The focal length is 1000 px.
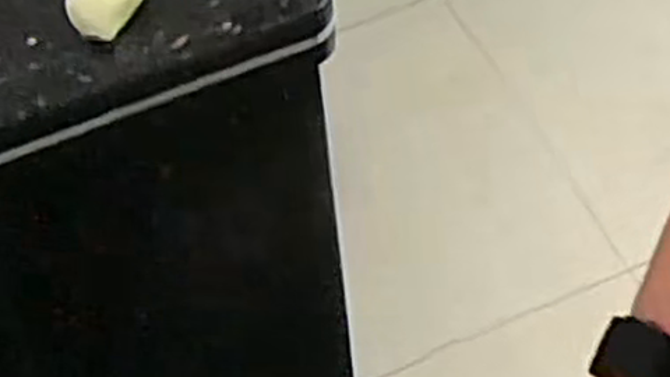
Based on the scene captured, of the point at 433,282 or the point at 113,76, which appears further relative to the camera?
the point at 433,282

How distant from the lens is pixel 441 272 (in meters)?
1.25

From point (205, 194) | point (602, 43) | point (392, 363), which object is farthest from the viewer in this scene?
point (602, 43)

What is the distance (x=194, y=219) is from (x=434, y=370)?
43.9cm

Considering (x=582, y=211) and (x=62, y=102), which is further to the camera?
(x=582, y=211)

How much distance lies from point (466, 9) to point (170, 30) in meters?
1.18

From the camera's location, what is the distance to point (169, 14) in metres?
0.39

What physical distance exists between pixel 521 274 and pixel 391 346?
20.2cm

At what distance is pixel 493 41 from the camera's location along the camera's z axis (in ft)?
4.84

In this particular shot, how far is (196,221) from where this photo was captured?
35.04 inches

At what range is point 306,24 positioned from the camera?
1.261 ft

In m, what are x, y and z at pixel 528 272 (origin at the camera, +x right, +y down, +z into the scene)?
(0.246, 0.107, 1.275)

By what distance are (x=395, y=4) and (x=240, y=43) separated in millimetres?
1157

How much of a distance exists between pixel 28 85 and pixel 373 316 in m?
0.86

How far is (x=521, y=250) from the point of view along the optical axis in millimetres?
1290

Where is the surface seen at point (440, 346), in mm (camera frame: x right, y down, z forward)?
(127, 191, 1208)

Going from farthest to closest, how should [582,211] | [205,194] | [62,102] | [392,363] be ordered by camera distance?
[582,211] → [392,363] → [205,194] → [62,102]

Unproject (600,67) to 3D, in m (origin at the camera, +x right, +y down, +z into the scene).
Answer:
(0.389, -0.177, 1.465)

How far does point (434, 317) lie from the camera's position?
4.011ft

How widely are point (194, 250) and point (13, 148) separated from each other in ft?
1.76

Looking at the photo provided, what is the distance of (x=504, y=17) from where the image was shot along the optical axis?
1503mm

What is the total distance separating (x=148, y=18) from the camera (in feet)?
1.26

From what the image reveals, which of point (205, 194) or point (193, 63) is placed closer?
point (193, 63)
